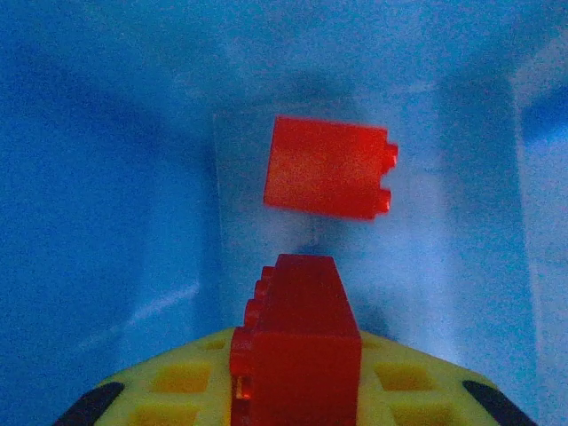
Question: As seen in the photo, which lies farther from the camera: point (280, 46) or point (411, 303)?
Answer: point (411, 303)

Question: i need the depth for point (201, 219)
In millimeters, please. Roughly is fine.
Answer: 139

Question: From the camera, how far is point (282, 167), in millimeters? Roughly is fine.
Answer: 121

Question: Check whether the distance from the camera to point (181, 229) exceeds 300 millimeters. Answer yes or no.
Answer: No

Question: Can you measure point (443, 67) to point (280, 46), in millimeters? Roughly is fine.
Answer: 63

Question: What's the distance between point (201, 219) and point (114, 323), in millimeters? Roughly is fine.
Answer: 58

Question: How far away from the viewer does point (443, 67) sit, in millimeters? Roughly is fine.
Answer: 128

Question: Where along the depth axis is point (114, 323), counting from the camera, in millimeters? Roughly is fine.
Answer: 88

